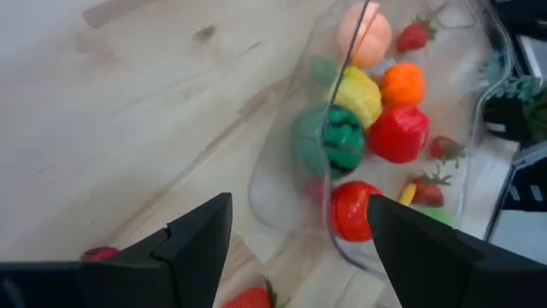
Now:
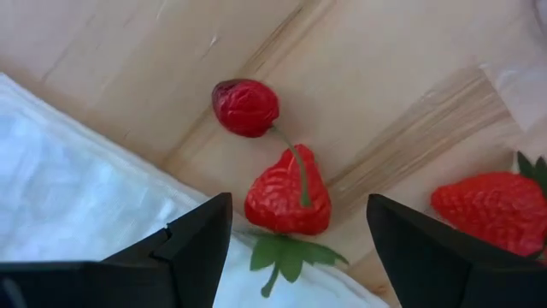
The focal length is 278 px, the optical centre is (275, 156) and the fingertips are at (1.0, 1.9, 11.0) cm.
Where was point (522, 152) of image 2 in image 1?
[265, 276]
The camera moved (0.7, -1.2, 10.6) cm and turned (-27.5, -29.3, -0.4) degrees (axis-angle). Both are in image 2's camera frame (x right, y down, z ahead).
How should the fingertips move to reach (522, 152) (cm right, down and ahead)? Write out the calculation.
Match in image 1: (265, 276)
Lens distortion: small
With the camera's turn undone = (265, 276) rotated by (27.5, 29.3, 0.4) degrees = (415, 139)
Parallax in x = 415 - 522 = -107 px
Pixels from centre = 415 - 275 = 140 px
Depth = (focal length * move right - pixels from centre * move ahead) / parallax = (278 * 0.7 - 140 * 10.6) / (-107) = (194.6 - 1484) / (-107) = -1289.4 / (-107) = 12.1 cm
Right of the camera = (x - centre x) * depth / focal length = (522 - 275) * 12.1 / 278 = 10.8 cm
Down from the camera = (y - centre y) * depth / focal length = (152 - 156) * 12.1 / 278 = -0.2 cm
Offset = (right, down, depth) - fingertips = (10.8, -0.2, 12.1) - (1.0, 1.9, 11.0) = (9.8, -2.1, 1.1) cm
Between the fingers? no
